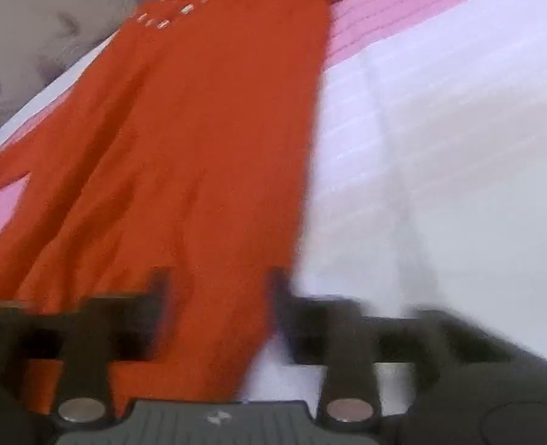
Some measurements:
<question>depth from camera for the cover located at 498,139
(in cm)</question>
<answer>17.8</answer>
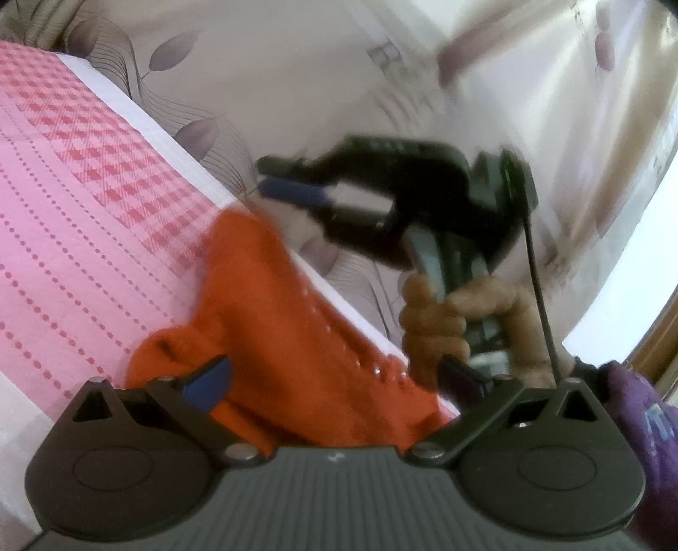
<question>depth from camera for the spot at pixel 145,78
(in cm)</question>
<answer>33.0</answer>
